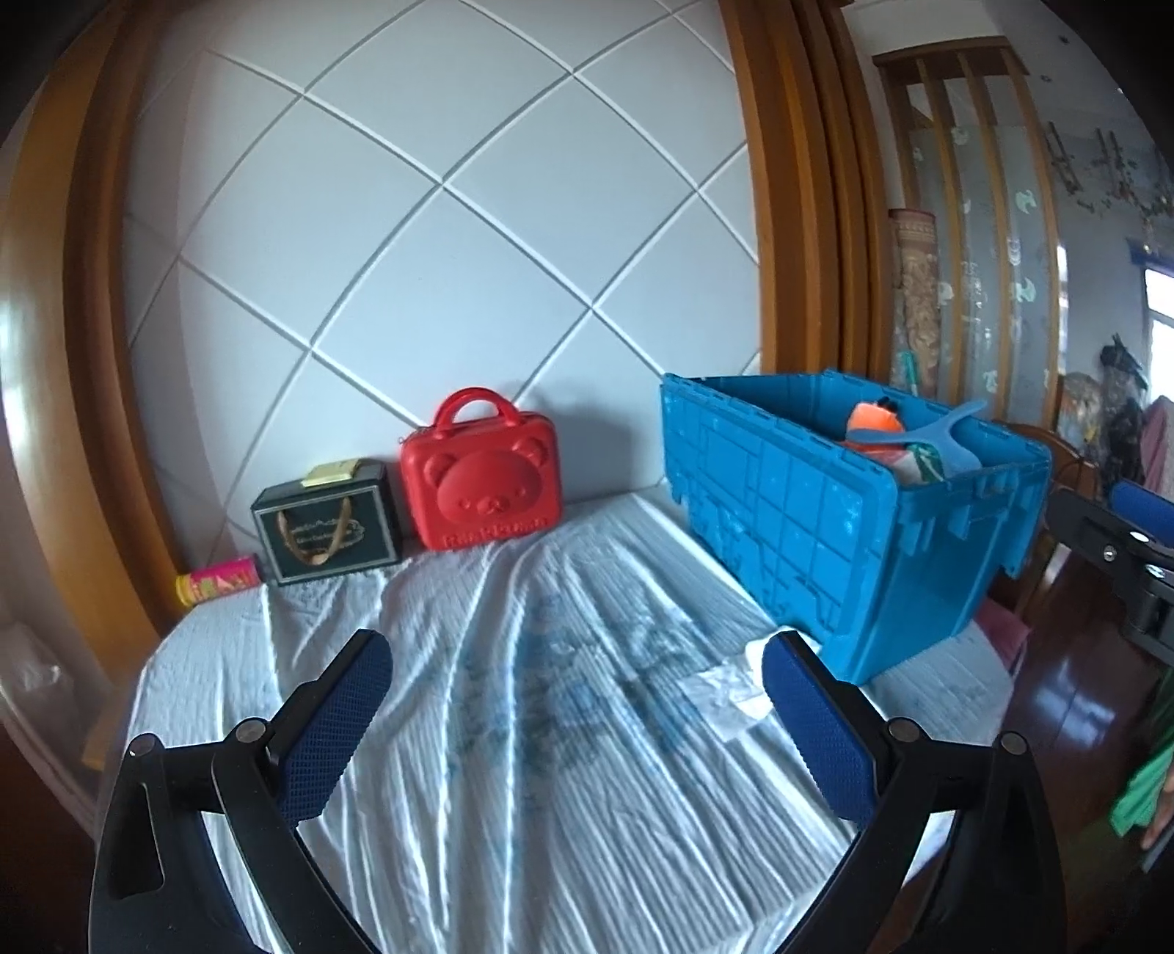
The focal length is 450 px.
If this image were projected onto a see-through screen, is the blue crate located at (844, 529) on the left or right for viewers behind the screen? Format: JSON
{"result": "left"}

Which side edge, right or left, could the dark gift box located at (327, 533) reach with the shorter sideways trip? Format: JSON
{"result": "left"}

